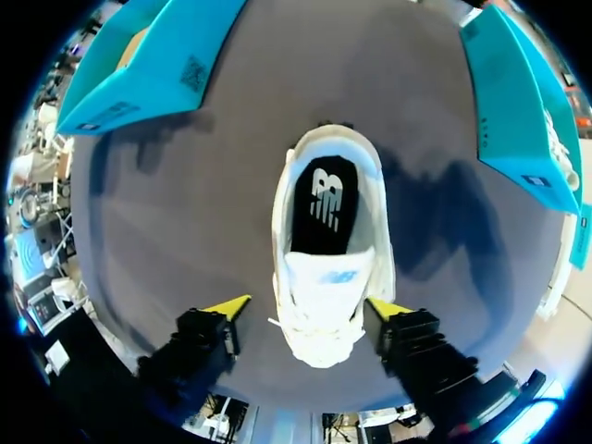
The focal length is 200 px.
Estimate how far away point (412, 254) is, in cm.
23.5
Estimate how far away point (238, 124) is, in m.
0.205
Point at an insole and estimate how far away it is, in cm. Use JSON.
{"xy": [326, 193], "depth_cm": 18.0}
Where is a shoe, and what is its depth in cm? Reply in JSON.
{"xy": [334, 263], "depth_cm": 12.6}
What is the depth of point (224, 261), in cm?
24.6
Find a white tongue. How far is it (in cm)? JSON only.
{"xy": [327, 284], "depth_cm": 13.4}
